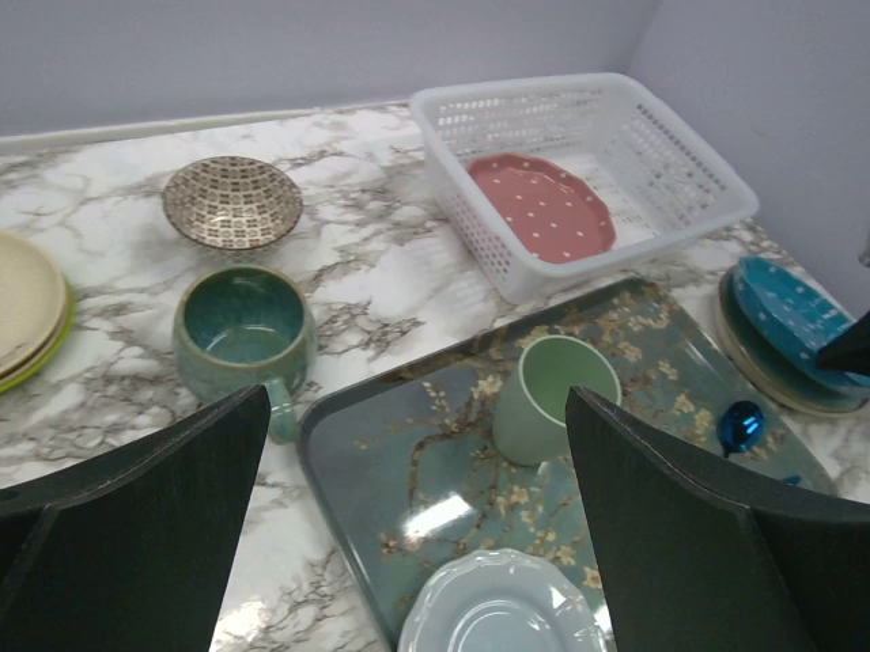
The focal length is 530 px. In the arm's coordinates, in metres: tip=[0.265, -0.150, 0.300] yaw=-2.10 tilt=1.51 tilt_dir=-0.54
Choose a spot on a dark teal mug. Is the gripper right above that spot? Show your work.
Dark teal mug: pixel (245, 333)
Going straight down, the gripper lands at: (330, 591)
Error right in the image ≈ -0.095 m
Error up in the image ≈ 0.191 m
Image right, in the arm's axes = (cos(yaw), sin(yaw)) = (cos(-2.10), sin(-2.10)) = (-0.505, -0.863)
Image up, in the arm's axes = (-sin(yaw), cos(yaw)) = (0.863, -0.505)
Move = error right * image right + error up * image up = -0.095 * (-0.505, -0.863) + 0.191 * (0.863, -0.505) = (0.213, -0.014) m
Target = tip + move = (0.265, -0.150) + (0.213, -0.014) = (0.478, -0.164) m
Distance to move = sqrt(0.213^2 + (-0.014)^2) = 0.213 m
Lined up (within 0.02 m)? 0.213 >= 0.02, so no
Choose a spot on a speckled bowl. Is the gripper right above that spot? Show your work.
Speckled bowl: pixel (233, 201)
Going straight down, the gripper lands at: (330, 591)
Error right in the image ≈ -0.136 m
Error up in the image ≈ 0.335 m
Image right, in the arm's axes = (cos(yaw), sin(yaw)) = (cos(-2.10), sin(-2.10)) = (-0.505, -0.863)
Image up, in the arm's axes = (-sin(yaw), cos(yaw)) = (0.863, -0.505)
Move = error right * image right + error up * image up = -0.136 * (-0.505, -0.863) + 0.335 * (0.863, -0.505) = (0.358, -0.052) m
Target = tip + move = (0.265, -0.150) + (0.358, -0.052) = (0.623, -0.202) m
Distance to move = sqrt(0.358^2 + (-0.052)^2) = 0.362 m
Lined up (within 0.02 m)? 0.362 >= 0.02, so no
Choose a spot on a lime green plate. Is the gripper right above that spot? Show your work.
Lime green plate: pixel (60, 340)
Going straight down, the gripper lands at: (330, 591)
Error right in the image ≈ -0.229 m
Error up in the image ≈ 0.164 m
Image right, in the arm's axes = (cos(yaw), sin(yaw)) = (cos(-2.10), sin(-2.10)) = (-0.505, -0.863)
Image up, in the arm's axes = (-sin(yaw), cos(yaw)) = (0.863, -0.505)
Move = error right * image right + error up * image up = -0.229 * (-0.505, -0.863) + 0.164 * (0.863, -0.505) = (0.257, 0.115) m
Target = tip + move = (0.265, -0.150) + (0.257, 0.115) = (0.522, -0.035) m
Distance to move = sqrt(0.257^2 + 0.115^2) = 0.282 m
Lined up (within 0.02 m)? 0.282 >= 0.02, so no
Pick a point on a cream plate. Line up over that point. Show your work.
Cream plate: pixel (27, 299)
Going straight down, the gripper lands at: (330, 591)
Error right in the image ≈ -0.260 m
Error up in the image ≈ 0.191 m
Image right, in the arm's axes = (cos(yaw), sin(yaw)) = (cos(-2.10), sin(-2.10)) = (-0.505, -0.863)
Image up, in the arm's axes = (-sin(yaw), cos(yaw)) = (0.863, -0.505)
Move = error right * image right + error up * image up = -0.260 * (-0.505, -0.863) + 0.191 * (0.863, -0.505) = (0.296, 0.128) m
Target = tip + move = (0.265, -0.150) + (0.296, 0.128) = (0.561, -0.022) m
Distance to move = sqrt(0.296^2 + 0.128^2) = 0.322 m
Already lined up (within 0.02 m)? 0.322 >= 0.02, so no
